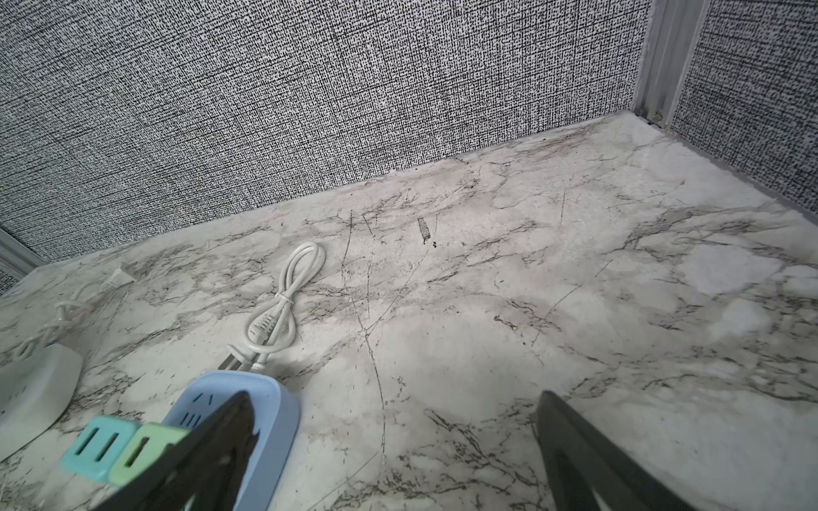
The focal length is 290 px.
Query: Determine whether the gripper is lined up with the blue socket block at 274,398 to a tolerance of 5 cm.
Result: No.
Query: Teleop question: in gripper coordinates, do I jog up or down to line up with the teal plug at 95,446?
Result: Go down.
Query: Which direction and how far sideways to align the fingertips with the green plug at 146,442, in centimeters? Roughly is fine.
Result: Estimate: 13 cm left.
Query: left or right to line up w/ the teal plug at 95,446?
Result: The answer is left.
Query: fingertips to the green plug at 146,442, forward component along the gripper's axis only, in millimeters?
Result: About 32 mm along the axis.
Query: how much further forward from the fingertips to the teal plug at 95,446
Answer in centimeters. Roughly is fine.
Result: 3 cm ahead.
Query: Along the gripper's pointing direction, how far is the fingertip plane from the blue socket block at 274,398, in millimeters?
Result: The blue socket block at 274,398 is 74 mm ahead.
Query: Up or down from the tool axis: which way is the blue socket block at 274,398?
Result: Go down.
